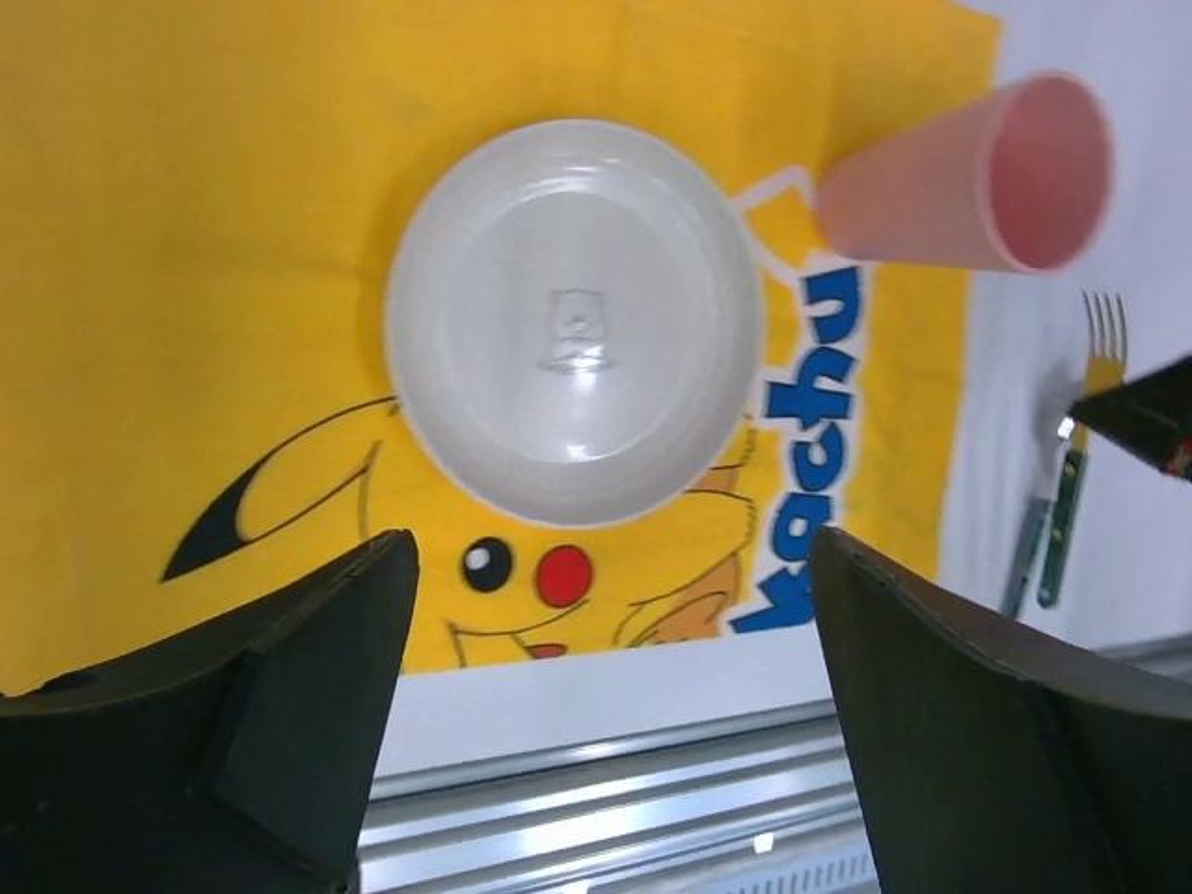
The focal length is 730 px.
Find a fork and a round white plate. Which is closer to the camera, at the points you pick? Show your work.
Fork: at (1107, 311), depth: about 54.5 cm
Round white plate: at (572, 302), depth: about 37.3 cm
Compare the depths: 37.3 < 54.5
Closer to the camera: round white plate
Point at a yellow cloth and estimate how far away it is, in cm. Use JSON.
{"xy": [216, 162], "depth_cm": 30.4}
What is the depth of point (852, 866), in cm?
54.1
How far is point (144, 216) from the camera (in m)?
0.297
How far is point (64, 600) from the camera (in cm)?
31.1
